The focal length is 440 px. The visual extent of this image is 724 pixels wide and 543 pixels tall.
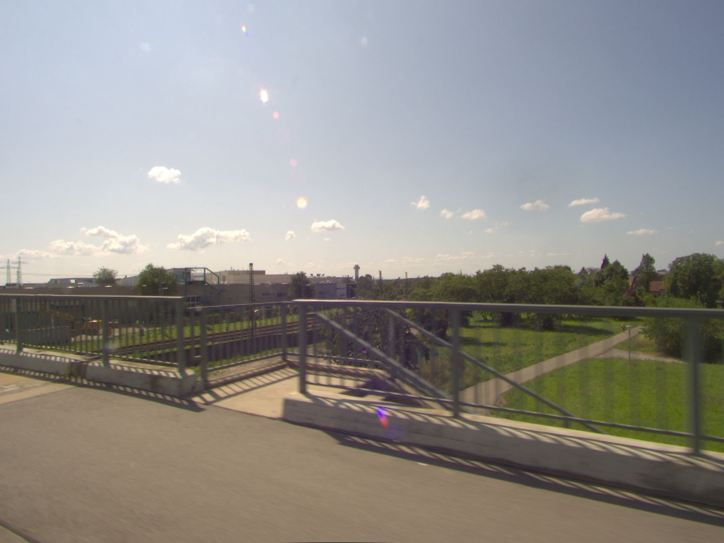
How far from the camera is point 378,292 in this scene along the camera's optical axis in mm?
34847

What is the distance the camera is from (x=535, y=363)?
50.4 m

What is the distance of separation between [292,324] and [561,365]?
1950 inches

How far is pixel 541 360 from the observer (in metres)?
51.9

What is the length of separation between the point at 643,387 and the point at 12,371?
4397cm

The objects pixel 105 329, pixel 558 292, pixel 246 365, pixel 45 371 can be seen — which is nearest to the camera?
pixel 105 329

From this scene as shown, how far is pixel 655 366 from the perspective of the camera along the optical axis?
48.1 m

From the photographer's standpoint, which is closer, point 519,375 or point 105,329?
point 105,329

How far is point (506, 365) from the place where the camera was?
4798cm

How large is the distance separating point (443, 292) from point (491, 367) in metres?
20.8

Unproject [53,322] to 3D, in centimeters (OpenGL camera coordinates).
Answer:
(-492, -79, -678)

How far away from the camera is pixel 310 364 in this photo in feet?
164

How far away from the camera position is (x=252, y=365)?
49.2 metres

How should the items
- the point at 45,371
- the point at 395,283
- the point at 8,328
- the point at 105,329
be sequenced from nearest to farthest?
the point at 105,329 < the point at 45,371 < the point at 8,328 < the point at 395,283

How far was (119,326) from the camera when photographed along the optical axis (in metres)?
5.80

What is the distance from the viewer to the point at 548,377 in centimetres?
4164

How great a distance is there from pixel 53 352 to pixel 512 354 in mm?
53433

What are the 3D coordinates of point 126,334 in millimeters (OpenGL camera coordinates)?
(-3150, -800, -5731)

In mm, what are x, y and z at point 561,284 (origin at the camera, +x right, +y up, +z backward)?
(34601, -2304, -79567)

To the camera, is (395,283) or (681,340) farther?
(681,340)

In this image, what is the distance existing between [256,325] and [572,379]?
136ft

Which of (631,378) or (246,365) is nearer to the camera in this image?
(631,378)

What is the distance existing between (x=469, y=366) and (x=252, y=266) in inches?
1766
